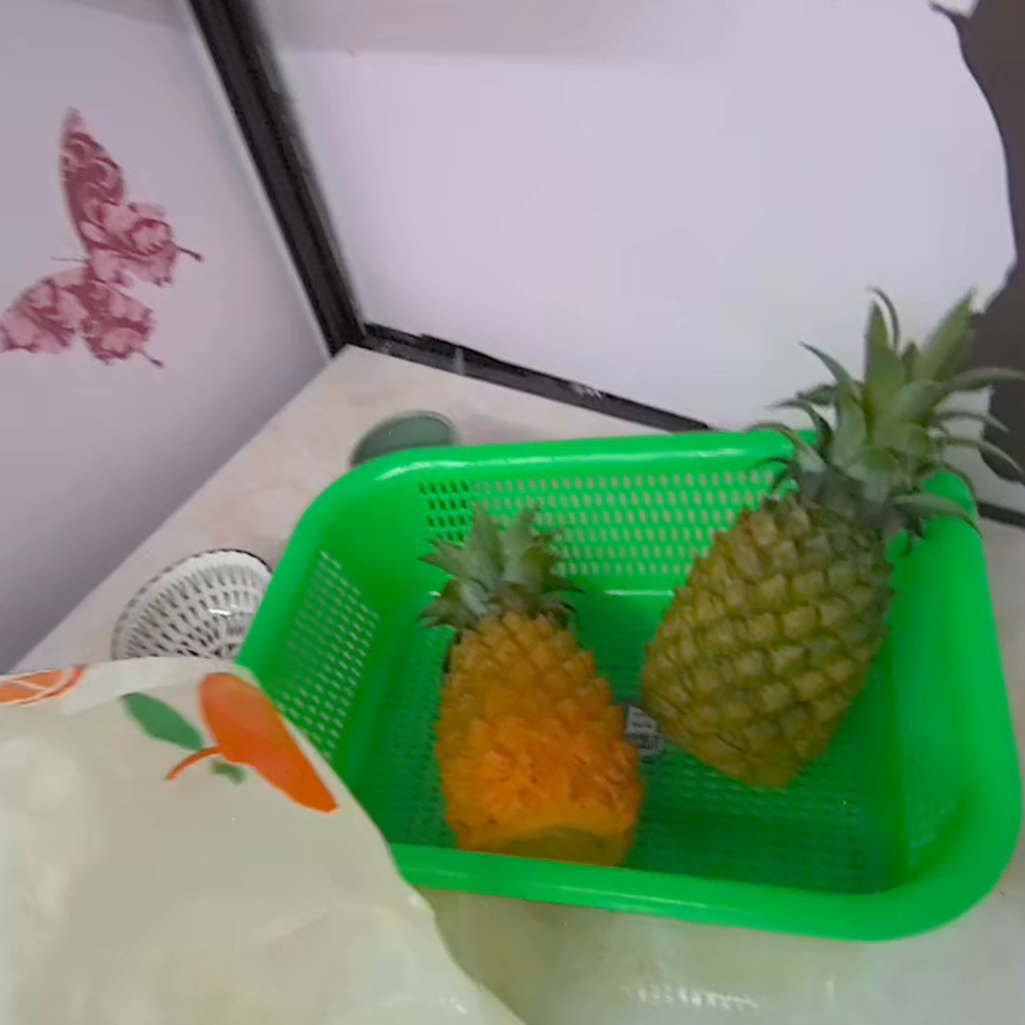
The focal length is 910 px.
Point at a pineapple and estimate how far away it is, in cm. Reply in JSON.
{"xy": [533, 722], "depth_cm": 42.8}
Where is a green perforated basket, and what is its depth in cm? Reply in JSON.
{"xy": [875, 847], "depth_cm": 45.1}
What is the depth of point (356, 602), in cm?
59.0
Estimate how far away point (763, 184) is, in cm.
55.4
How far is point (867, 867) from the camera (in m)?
0.446
